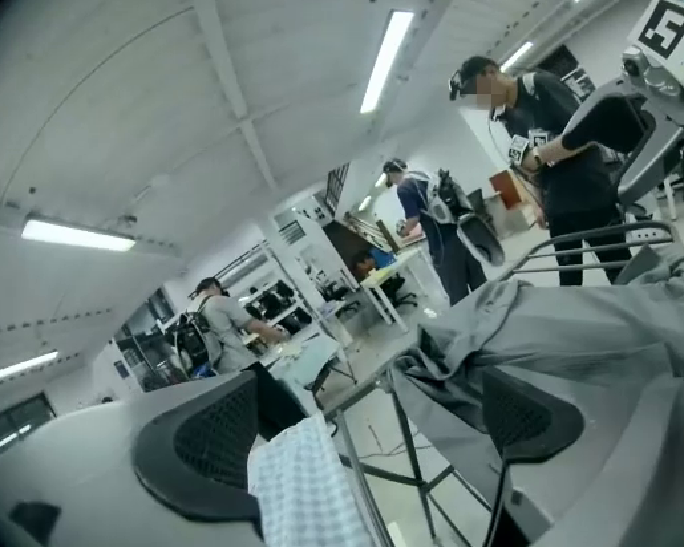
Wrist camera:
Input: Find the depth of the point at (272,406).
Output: 1380 mm or so.
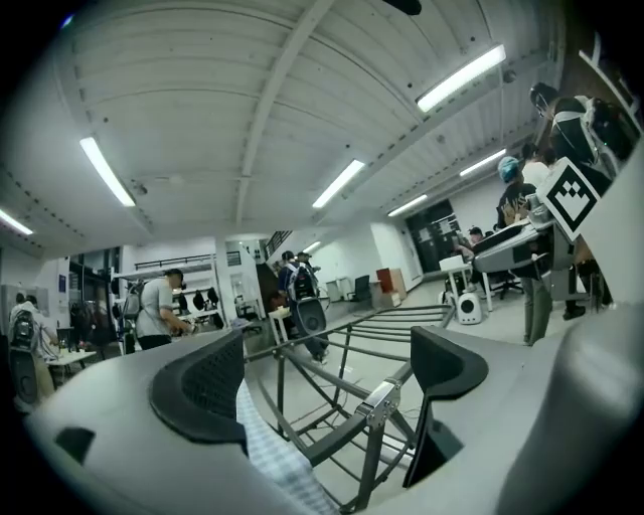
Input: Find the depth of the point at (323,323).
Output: 1943 mm or so.
